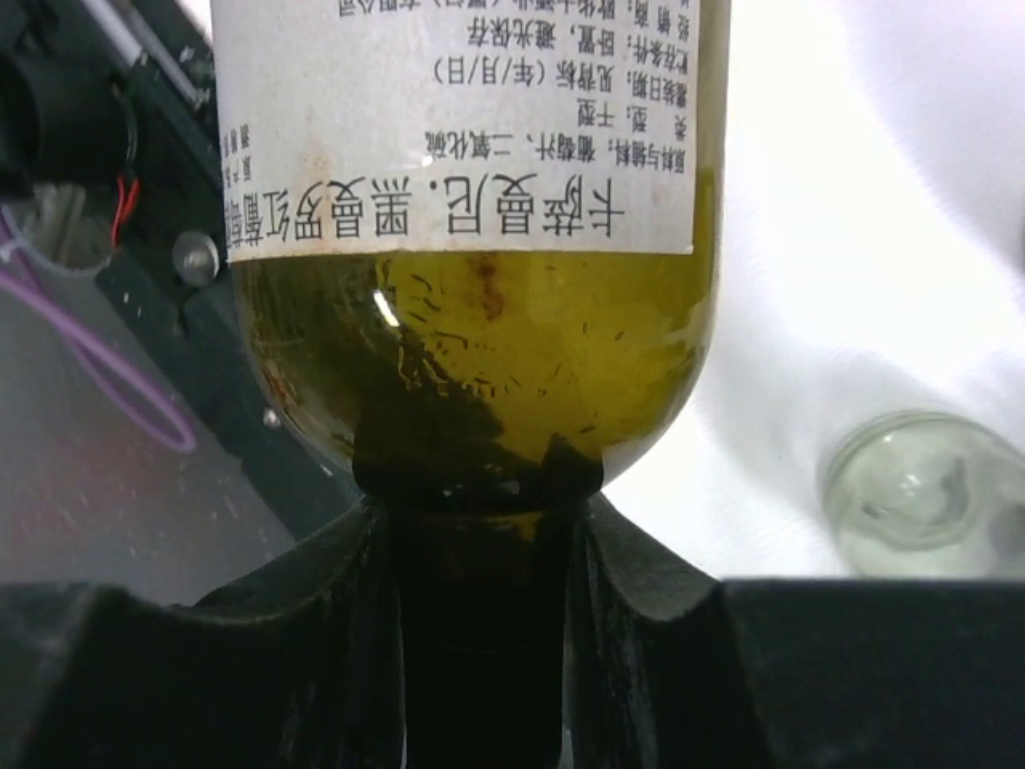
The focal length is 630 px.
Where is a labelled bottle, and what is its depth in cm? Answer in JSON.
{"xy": [474, 185], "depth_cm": 7.6}
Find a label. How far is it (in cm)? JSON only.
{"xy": [389, 124], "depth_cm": 7.5}
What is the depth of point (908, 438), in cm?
29.2
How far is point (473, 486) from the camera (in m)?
0.089
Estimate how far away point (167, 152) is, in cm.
34.4
